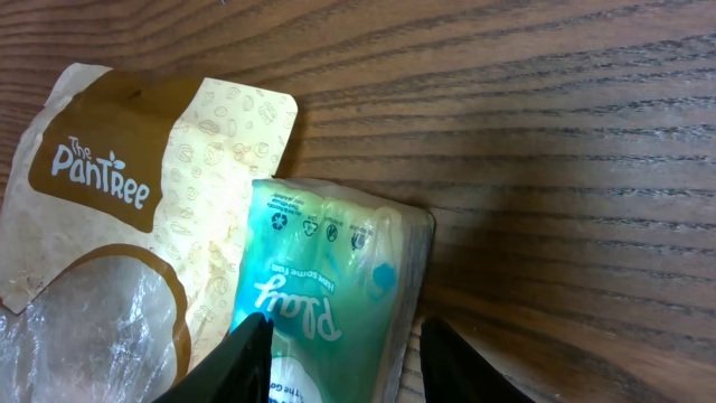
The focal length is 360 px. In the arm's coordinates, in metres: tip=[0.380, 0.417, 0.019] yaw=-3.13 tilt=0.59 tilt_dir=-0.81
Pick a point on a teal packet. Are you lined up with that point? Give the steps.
Teal packet: pixel (337, 250)
Going straight down, the gripper lands at: (354, 332)
Offset right in the image ≈ -0.004 m
Offset up in the image ≈ 0.022 m
Image right, in the arm's axes = (cos(yaw), sin(yaw)) = (cos(-3.13), sin(-3.13)) = (-1.000, -0.012)
Image up, in the arm's axes = (-sin(yaw), cos(yaw)) = (0.012, -1.000)
Move = offset right * image right + offset up * image up = -0.004 * (-1.000, -0.012) + 0.022 * (0.012, -1.000) = (0.004, -0.022) m
Goal = tip + move = (0.380, 0.417) + (0.004, -0.022) = (0.384, 0.395) m
Distance to move = sqrt(0.004^2 + (-0.022)^2) = 0.022 m
Lined up (within 0.02 m)? 0.022 >= 0.02, so no
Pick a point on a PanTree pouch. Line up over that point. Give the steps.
PanTree pouch: pixel (142, 155)
Going straight down, the gripper lands at: (354, 332)
Offset right in the image ≈ -0.090 m
Offset up in the image ≈ 0.051 m
Image right, in the arm's axes = (cos(yaw), sin(yaw)) = (cos(-3.13), sin(-3.13)) = (-1.000, -0.012)
Image up, in the arm's axes = (-sin(yaw), cos(yaw)) = (0.012, -1.000)
Move = offset right * image right + offset up * image up = -0.090 * (-1.000, -0.012) + 0.051 * (0.012, -1.000) = (0.091, -0.050) m
Goal = tip + move = (0.380, 0.417) + (0.091, -0.050) = (0.471, 0.367) m
Distance to move = sqrt(0.091^2 + (-0.050)^2) = 0.104 m
Lined up before moving (within 0.02 m)? 0.104 >= 0.02, so no
